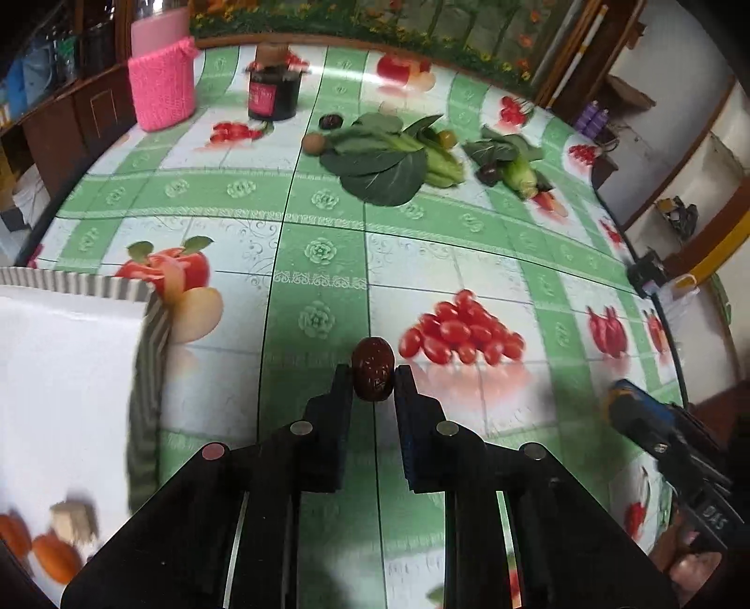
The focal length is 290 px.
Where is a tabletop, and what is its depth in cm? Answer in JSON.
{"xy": [324, 262], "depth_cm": 18.0}
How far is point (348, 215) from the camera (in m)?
0.205
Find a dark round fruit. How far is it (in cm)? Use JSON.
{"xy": [489, 174], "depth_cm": 27.7}
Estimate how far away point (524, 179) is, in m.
0.279
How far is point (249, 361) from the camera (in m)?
0.138
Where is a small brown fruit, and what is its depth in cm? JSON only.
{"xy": [312, 142], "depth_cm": 22.2}
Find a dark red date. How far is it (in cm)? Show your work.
Position in the image: (372, 369)
Edge pixels: (372, 337), (372, 402)
Apparent size = 402 − 337 = 65 px
Real size ≈ 2.9 cm
Depth = focal length × real size / apparent size = 290 × 2.9 / 65 = 12.9 cm
